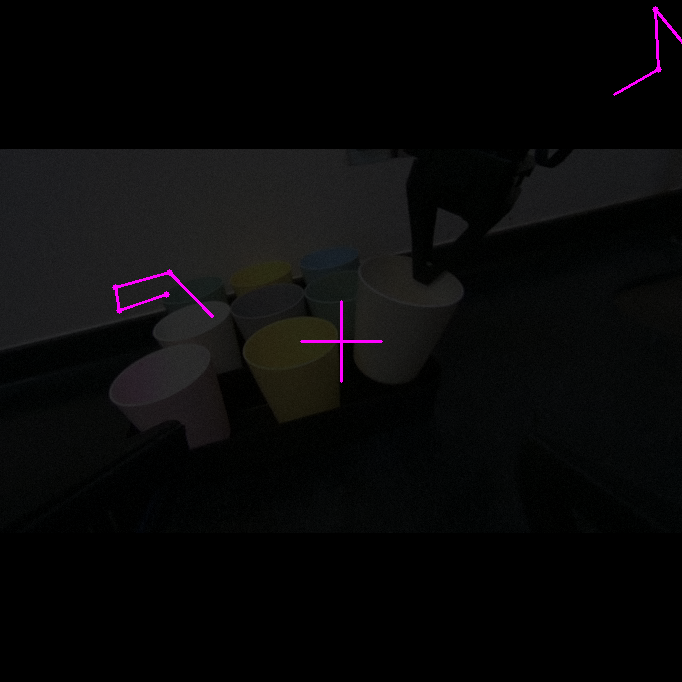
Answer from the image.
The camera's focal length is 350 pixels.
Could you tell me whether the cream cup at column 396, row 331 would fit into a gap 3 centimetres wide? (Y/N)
N.
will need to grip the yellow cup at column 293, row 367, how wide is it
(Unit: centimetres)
6.6
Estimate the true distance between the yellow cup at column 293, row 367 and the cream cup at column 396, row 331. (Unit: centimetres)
7.6
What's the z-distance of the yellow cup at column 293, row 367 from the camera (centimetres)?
24.3
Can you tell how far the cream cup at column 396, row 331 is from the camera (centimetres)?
24.0
